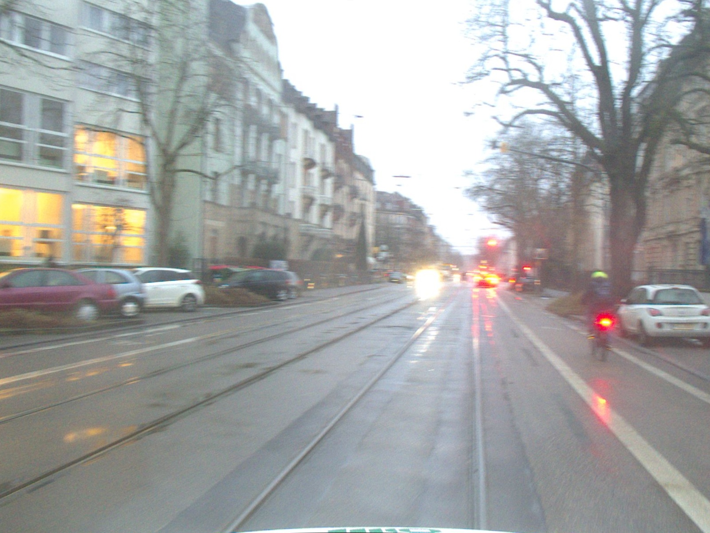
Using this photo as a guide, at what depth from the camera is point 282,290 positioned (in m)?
35.2

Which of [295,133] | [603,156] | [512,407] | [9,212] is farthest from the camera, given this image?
[295,133]

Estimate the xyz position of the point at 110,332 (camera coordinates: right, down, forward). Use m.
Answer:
(-5.52, 1.43, 16.16)

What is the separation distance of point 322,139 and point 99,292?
203 feet

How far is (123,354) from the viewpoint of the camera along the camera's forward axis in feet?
39.1

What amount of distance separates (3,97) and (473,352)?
24.7 meters

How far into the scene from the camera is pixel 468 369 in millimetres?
11646

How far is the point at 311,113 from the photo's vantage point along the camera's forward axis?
74.1 m

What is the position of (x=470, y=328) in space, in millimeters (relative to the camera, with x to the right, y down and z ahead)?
(3359, 1726, 20845)

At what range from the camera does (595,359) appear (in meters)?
13.8

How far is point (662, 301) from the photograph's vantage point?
705 inches

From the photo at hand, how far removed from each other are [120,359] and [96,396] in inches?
133

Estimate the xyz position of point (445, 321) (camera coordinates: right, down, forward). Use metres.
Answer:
(2.85, 1.66, 22.72)

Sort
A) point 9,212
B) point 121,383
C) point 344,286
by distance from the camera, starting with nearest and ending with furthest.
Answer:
1. point 121,383
2. point 9,212
3. point 344,286

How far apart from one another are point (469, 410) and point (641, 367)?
20.8 ft

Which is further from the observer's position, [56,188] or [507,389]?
[56,188]

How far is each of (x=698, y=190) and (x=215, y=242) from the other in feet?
109

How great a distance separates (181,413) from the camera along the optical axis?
738 cm

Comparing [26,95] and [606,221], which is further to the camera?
[26,95]

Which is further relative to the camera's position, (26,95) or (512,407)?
(26,95)

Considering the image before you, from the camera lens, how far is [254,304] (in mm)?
28458

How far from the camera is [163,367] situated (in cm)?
1036

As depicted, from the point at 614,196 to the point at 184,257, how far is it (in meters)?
23.4
